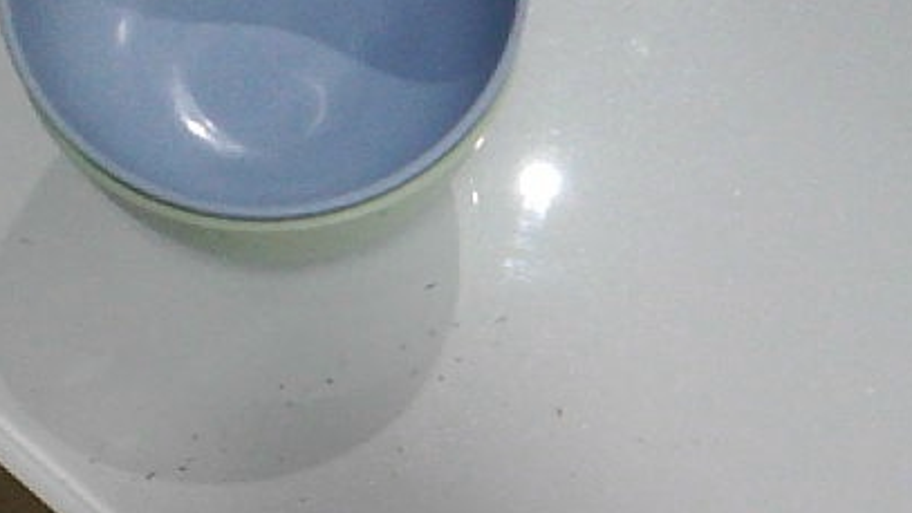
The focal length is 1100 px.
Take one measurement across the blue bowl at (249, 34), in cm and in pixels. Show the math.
Physical size ≈ 12.9 cm
Opposite edges: (5, 38), (514, 38)
Size in pixels = 514 - 5 = 509 px
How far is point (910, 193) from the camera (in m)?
0.343
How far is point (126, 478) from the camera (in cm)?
30.8
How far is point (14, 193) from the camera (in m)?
0.345
